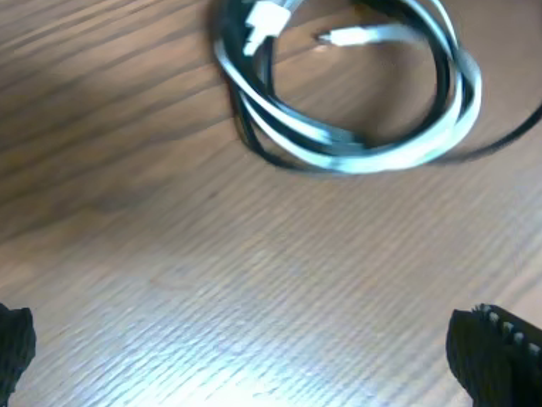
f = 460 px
Need depth of the small white plug at (267, 17) from the camera. Report lengths in inches.

9.3 inches, roughly.

Is the small white plug at (267, 17) sitting left or right of the fingertips?

My answer: right.

In the tool frame, what's the up-or-down component of the offset to the small white plug at (267, 17) from the tool axis (inches)?

The small white plug at (267, 17) is 1.5 inches up.

